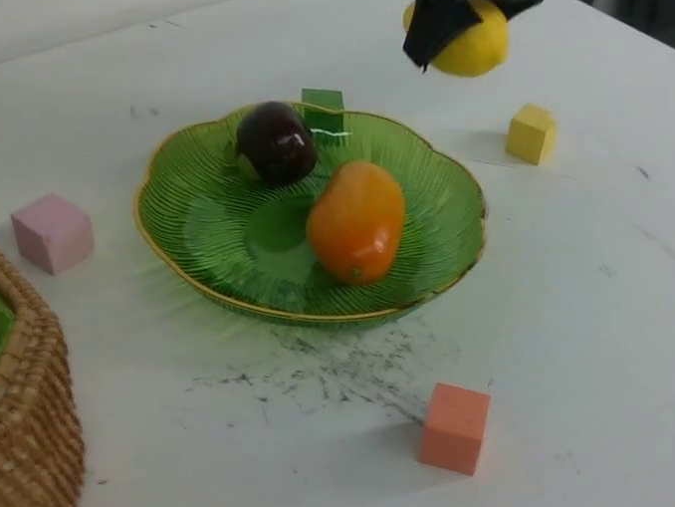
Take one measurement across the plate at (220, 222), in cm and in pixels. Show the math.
Real span ≈ 24.4 cm
Opposite edges: (139, 190), (485, 240)
Span in pixels = √((485 - 139)² + (240 - 190)²) = 350 px
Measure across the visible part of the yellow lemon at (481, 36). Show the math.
Real span ≈ 5.6 cm
Opposite edges: (459, 76), (498, 9)
Span in pixels = √((498 - 459)² + (76 - 9)²) = 78 px
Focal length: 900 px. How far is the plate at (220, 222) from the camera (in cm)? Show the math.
Distance = focal length · real span / span in pixels = 900 · 24.4 / 350 = 62.7 cm
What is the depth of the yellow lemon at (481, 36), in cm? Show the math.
Distance = focal length · real span / span in pixels = 900 · 5.6 / 78 = 64.6 cm
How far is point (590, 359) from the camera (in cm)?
61.0
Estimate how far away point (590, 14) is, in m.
1.023
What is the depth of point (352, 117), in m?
0.721
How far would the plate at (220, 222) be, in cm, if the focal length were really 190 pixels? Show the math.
Distance = focal length · real span / span in pixels = 190 · 24.4 / 350 = 13.2 cm
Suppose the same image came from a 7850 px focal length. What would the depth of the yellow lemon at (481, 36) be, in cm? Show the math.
Distance = focal length · real span / span in pixels = 7850 · 5.6 / 78 = 563.6 cm
